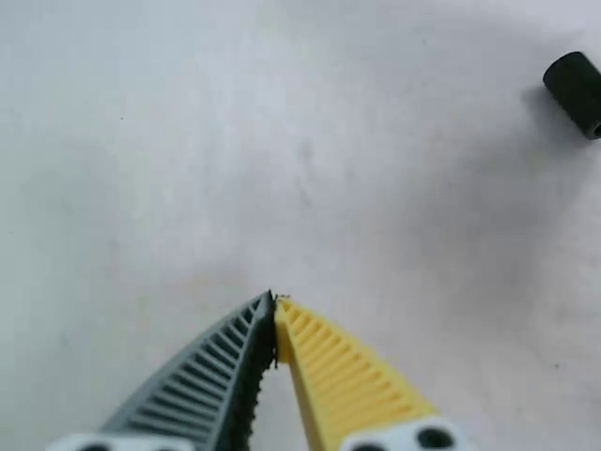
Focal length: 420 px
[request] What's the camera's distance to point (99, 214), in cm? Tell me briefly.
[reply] The z-distance from the camera to point (99, 214) is 18.5 centimetres.
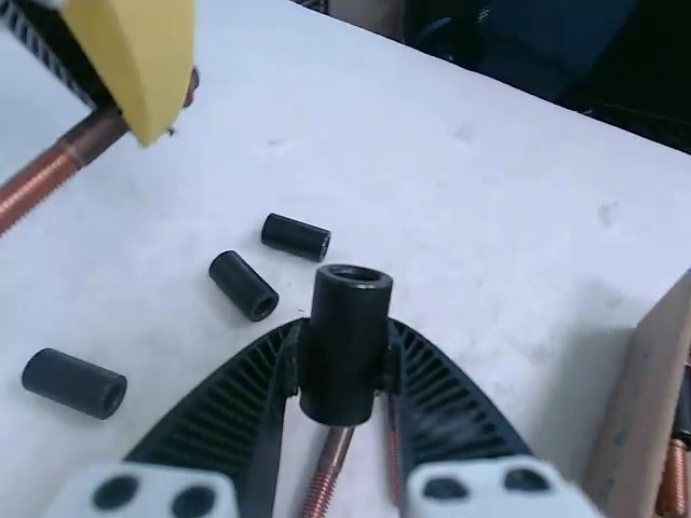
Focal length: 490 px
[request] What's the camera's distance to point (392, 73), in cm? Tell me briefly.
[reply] The z-distance from the camera to point (392, 73) is 40.0 centimetres.
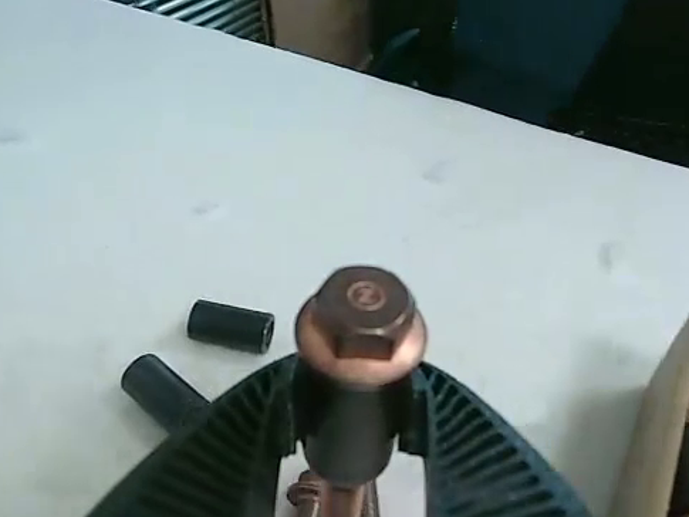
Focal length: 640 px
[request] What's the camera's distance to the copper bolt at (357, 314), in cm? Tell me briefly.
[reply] The z-distance from the camera to the copper bolt at (357, 314) is 11.0 centimetres.
